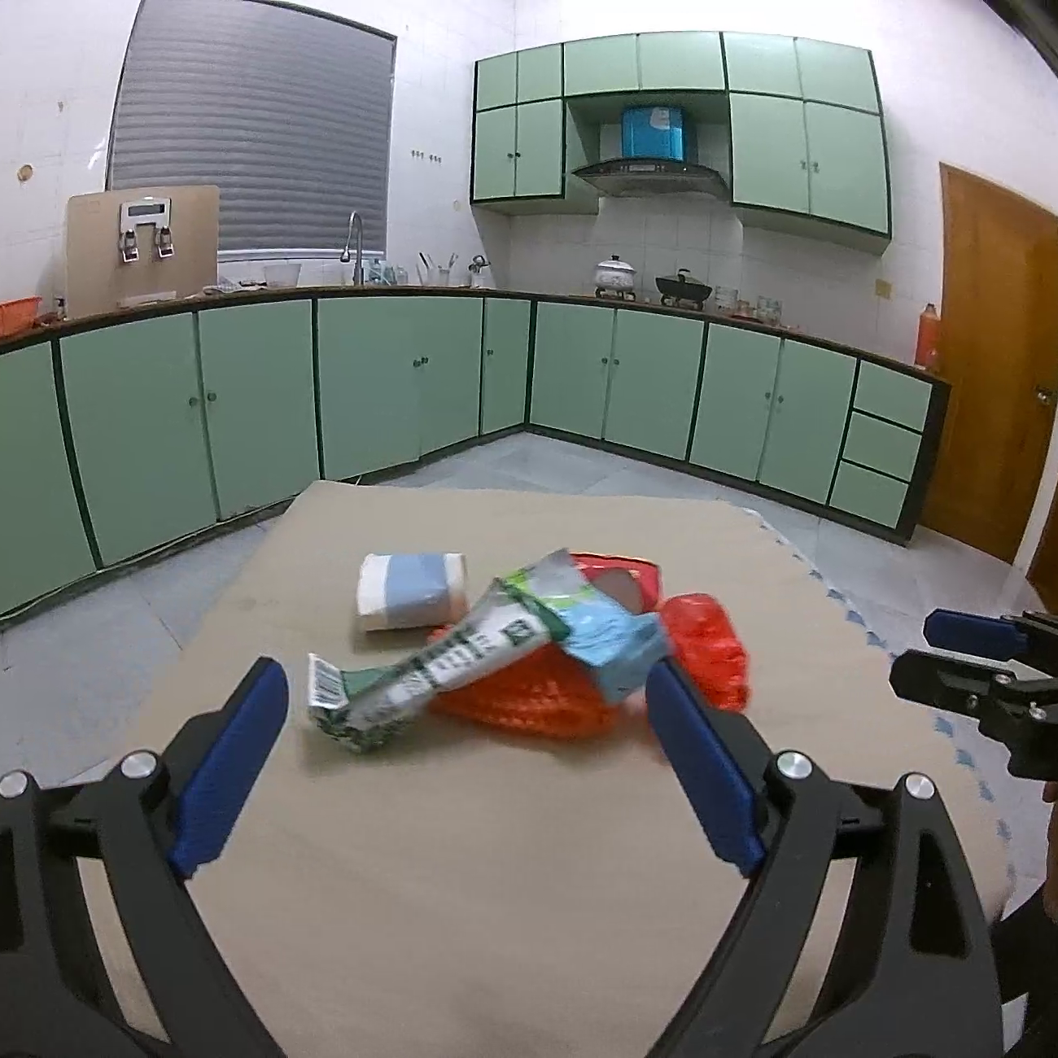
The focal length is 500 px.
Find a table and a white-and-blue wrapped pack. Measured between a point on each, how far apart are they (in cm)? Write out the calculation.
Table: at (465, 854), depth: about 19.7 cm
White-and-blue wrapped pack: at (412, 590), depth: about 33.2 cm
Gap across the image: about 11.6 cm
Depth gap = 33.2 - 19.7 = 13.5 cm
Distance = sqrt(gap across the image^2 + depth gap^2) = sqrt(11.6^2 + 13.5^2) = 17.8 cm
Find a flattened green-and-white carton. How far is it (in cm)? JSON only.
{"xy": [432, 667], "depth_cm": 24.9}
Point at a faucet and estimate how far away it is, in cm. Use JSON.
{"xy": [355, 240], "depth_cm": 207.2}
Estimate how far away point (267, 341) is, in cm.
143.3
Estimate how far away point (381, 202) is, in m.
2.103
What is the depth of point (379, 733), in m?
0.243
